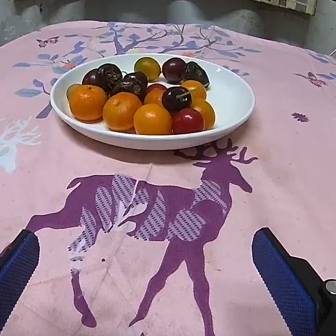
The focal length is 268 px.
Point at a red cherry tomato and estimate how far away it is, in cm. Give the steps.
Location: (187, 120)
Edge pixels: (172, 122), (203, 118)
Size in the image = √((203 - 172)² + (122 - 118)²) = 31 px
True size ≈ 2.9 cm
Depth = focal length · true size / size in the image = 268 · 2.9 / 31 = 25.1 cm
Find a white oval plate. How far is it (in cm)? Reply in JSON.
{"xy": [236, 91], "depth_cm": 34.4}
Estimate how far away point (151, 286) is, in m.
0.164
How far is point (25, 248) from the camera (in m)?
0.097
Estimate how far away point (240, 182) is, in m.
0.235
